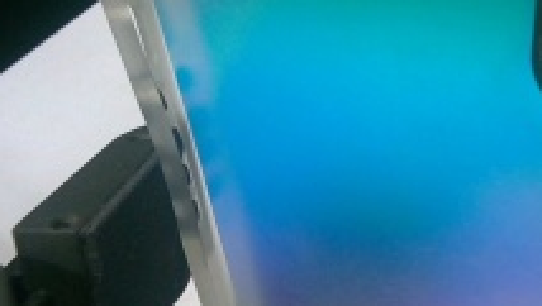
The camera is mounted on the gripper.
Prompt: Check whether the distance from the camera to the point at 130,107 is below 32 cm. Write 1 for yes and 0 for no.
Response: 0

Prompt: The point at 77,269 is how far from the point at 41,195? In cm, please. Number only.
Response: 39.3

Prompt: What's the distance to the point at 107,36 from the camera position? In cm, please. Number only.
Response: 57.3

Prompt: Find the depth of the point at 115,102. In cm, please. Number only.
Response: 49.2

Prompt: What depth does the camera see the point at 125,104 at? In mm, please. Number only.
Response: 486

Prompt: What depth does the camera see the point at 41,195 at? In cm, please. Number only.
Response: 43.9

